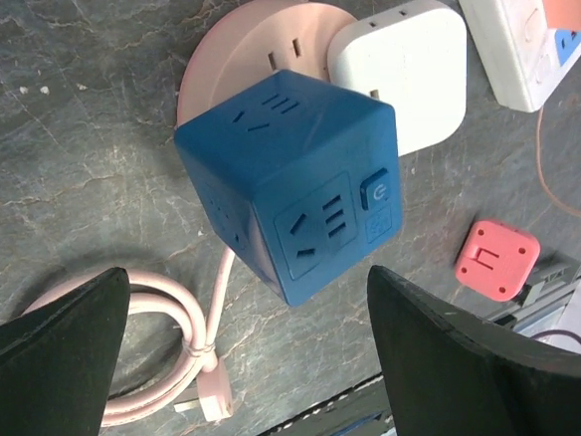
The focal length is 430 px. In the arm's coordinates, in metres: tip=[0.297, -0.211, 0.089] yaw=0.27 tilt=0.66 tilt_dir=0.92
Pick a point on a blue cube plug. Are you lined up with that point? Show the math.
Blue cube plug: pixel (287, 151)
Spot straight below the gripper: (160, 193)
Offset right in the picture ≈ 0.014 m
Offset up in the picture ≈ 0.043 m
Picture right, in the arm's axes = (cos(yaw), sin(yaw)) = (cos(0.27), sin(0.27)) = (0.964, 0.267)
Picture up, in the arm's axes = (-sin(yaw), cos(yaw)) = (-0.267, 0.964)
Move = offset right · picture right + offset up · picture up = 0.014 · (0.964, 0.267) + 0.043 · (-0.267, 0.964) = (0.002, 0.045) m
Target = tip + move = (0.297, -0.211) + (0.002, 0.045) = (0.299, -0.166) m
Length of the move = √(0.002² + 0.045²) = 0.045 m
Lined up (within 0.02 m)? 0.045 ≥ 0.02, so no
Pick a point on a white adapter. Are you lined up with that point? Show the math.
White adapter: pixel (398, 52)
Spot straight below the gripper: (160, 193)
Offset right in the picture ≈ 0.087 m
Offset up in the picture ≈ 0.064 m
Picture right, in the arm's axes = (cos(yaw), sin(yaw)) = (cos(0.27), sin(0.27)) = (0.964, 0.267)
Picture up, in the arm's axes = (-sin(yaw), cos(yaw)) = (-0.267, 0.964)
Move = offset right · picture right + offset up · picture up = 0.087 · (0.964, 0.267) + 0.064 · (-0.267, 0.964) = (0.067, 0.085) m
Target = tip + move = (0.297, -0.211) + (0.067, 0.085) = (0.364, -0.126) m
Length of the move = √(0.067² + 0.085²) = 0.108 m
Lined up (within 0.02 m)? 0.108 ≥ 0.02, so no
